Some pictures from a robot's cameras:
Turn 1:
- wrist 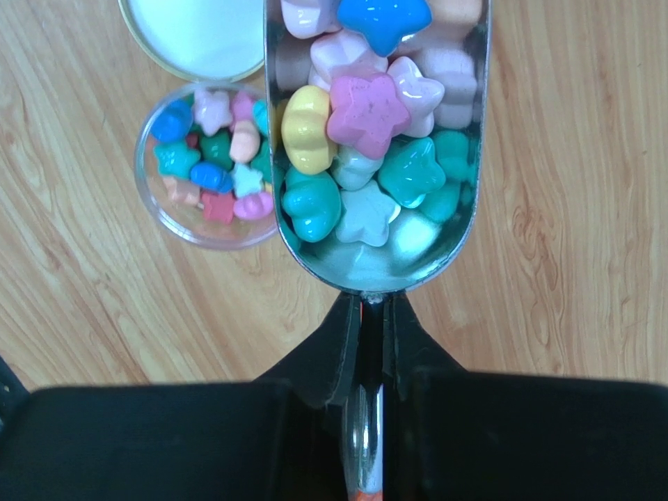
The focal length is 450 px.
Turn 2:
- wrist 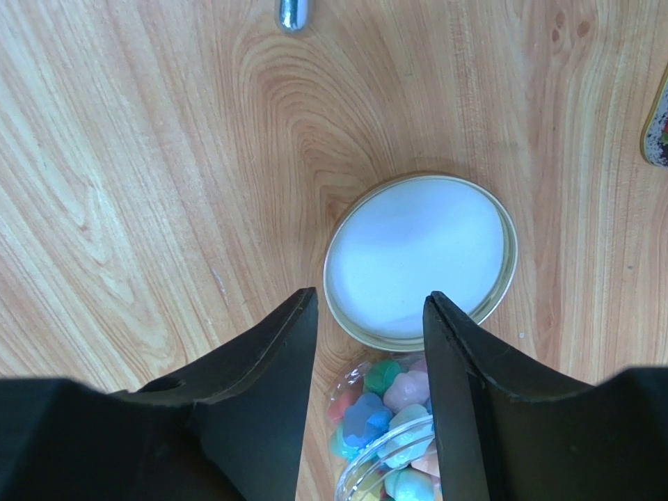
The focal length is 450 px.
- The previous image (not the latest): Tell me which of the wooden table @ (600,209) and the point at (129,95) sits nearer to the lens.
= point at (129,95)
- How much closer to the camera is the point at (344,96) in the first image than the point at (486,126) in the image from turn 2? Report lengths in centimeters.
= 7.4
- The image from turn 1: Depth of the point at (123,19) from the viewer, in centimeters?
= 24.7
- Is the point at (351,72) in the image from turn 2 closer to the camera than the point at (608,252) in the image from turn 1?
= yes
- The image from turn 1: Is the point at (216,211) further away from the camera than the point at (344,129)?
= yes
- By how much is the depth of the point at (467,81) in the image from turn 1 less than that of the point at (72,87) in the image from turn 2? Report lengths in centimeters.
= 4.7
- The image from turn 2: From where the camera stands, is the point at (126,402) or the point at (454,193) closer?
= point at (126,402)
